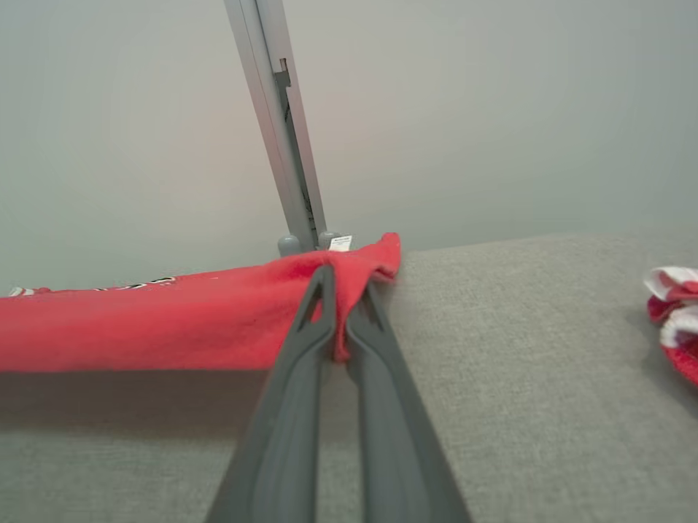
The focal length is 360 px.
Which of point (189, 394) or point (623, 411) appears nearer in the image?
point (623, 411)

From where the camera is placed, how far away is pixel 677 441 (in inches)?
5.66

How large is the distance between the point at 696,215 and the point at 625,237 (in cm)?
41.6

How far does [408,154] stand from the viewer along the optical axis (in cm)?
51.2

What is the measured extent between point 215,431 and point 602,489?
17.1cm

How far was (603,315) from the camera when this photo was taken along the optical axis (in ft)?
0.682

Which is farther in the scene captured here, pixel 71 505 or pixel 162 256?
pixel 162 256

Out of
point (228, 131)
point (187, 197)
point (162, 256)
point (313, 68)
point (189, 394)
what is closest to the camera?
point (189, 394)

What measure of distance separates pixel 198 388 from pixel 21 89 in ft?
1.836

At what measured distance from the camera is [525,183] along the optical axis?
0.529 metres

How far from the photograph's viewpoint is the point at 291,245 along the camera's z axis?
1.896ft

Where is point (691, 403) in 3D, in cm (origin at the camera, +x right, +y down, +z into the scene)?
(15.5, 6.5, 15.6)

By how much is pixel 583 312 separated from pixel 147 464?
0.251 metres

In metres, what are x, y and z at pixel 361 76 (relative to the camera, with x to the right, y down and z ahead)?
(0.016, -0.243, 0.458)

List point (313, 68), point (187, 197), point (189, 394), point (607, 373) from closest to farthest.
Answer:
point (607, 373) → point (189, 394) → point (313, 68) → point (187, 197)

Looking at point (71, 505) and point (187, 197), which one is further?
point (187, 197)

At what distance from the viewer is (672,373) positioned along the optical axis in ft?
0.558

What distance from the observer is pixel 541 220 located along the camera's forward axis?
56.2 centimetres

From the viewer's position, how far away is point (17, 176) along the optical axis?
543mm

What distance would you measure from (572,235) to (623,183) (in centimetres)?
32.1

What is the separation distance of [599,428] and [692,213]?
1.951 feet

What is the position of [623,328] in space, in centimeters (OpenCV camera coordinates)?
(15.5, 3.8, 19.8)

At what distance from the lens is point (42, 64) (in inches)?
17.86
